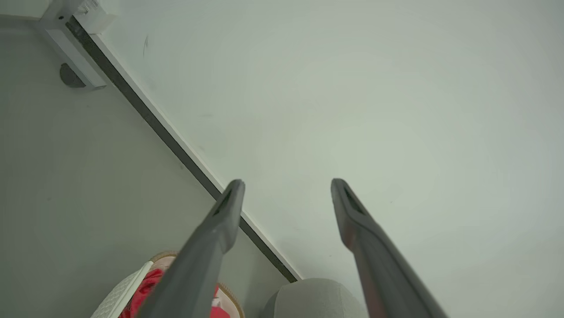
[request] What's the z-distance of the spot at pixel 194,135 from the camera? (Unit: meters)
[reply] Approx. 0.739 m.
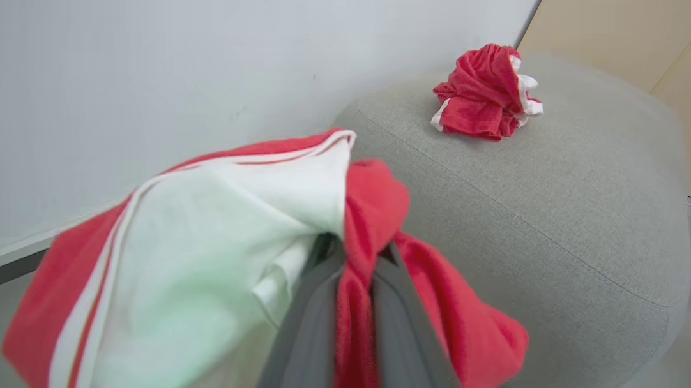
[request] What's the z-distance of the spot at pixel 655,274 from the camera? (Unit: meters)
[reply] Approx. 0.343 m.
